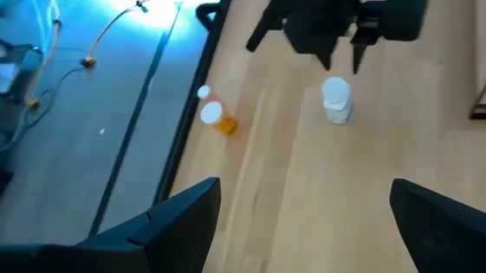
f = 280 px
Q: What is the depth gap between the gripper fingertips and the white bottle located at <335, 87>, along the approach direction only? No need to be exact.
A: Approximately 341 mm
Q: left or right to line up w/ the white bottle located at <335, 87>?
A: Right
